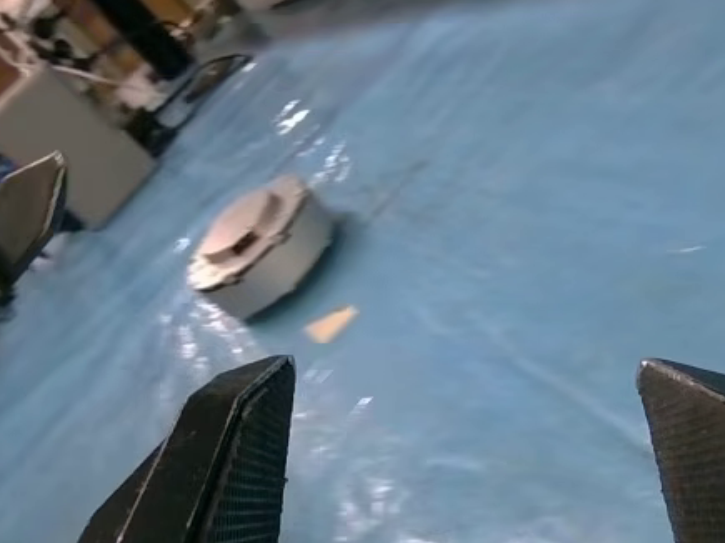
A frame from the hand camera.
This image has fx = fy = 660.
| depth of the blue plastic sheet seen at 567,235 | 25.4 centimeters |
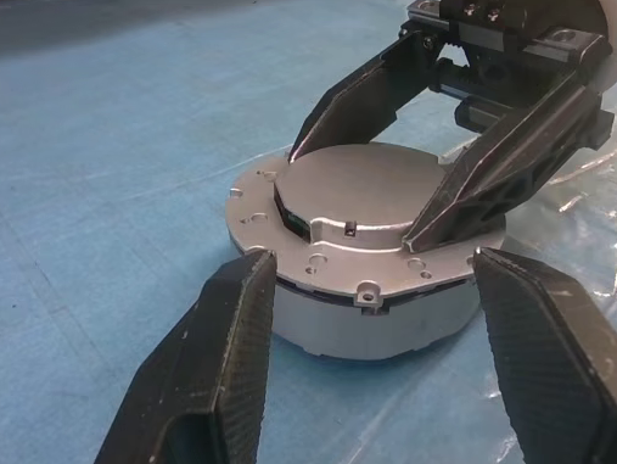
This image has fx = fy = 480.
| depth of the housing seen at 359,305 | 12.9 centimeters |
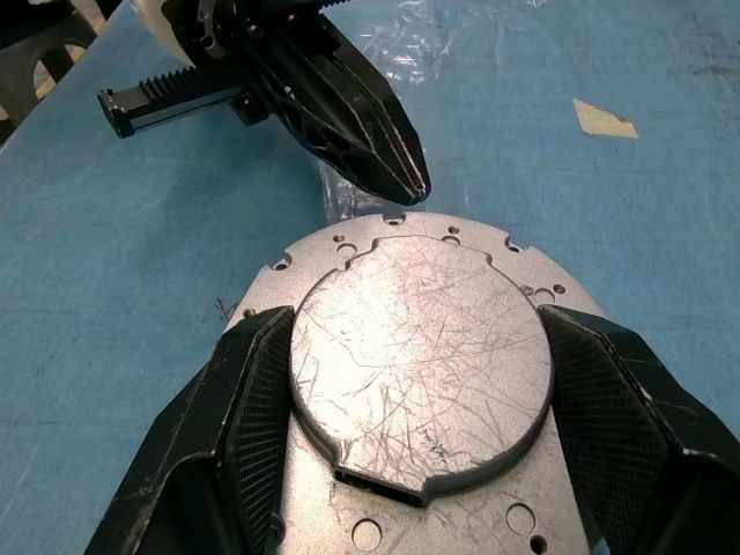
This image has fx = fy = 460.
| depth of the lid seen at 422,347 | 9.0 centimeters |
